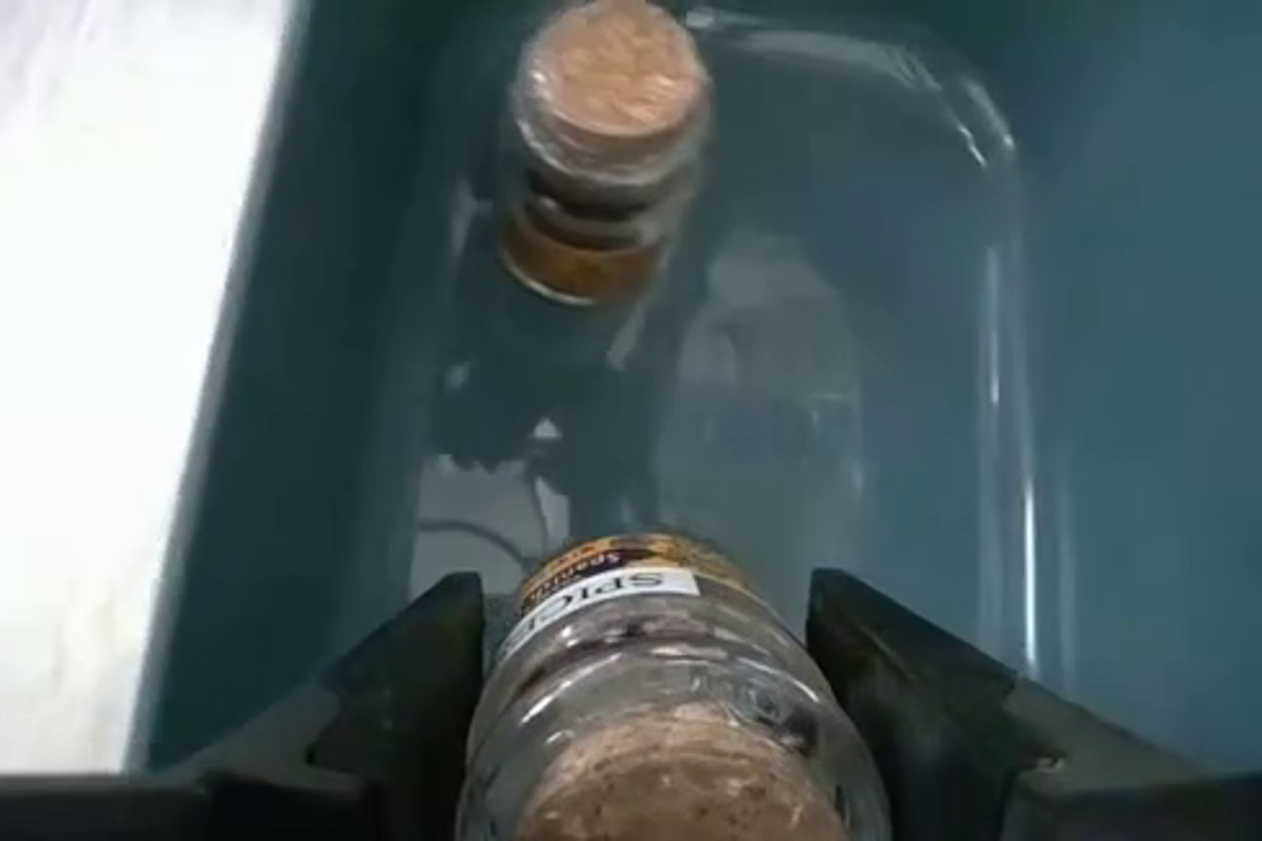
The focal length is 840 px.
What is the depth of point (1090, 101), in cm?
19.6
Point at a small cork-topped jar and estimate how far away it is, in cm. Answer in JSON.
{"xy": [656, 736], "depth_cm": 6.9}
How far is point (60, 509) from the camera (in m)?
0.17
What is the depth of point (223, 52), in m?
0.20
